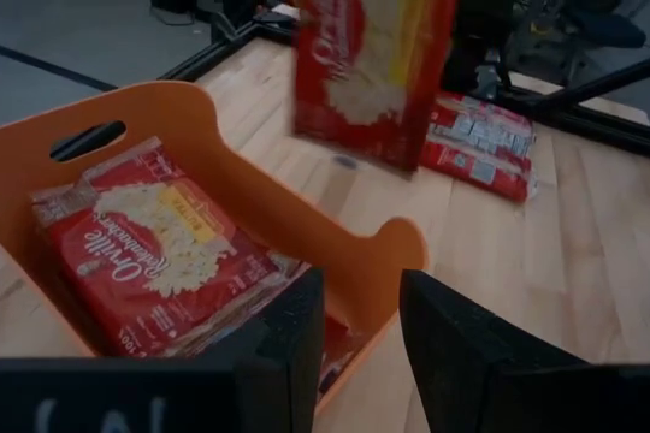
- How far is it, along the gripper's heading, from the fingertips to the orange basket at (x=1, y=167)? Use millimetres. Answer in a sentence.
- Moving straight along its axis, the tool tip reaches the level of the orange basket at (x=1, y=167) after 155 mm.
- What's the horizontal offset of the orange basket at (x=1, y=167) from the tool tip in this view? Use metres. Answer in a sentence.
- Relative to the jaws, the side-to-side position of the orange basket at (x=1, y=167) is 0.231 m left.
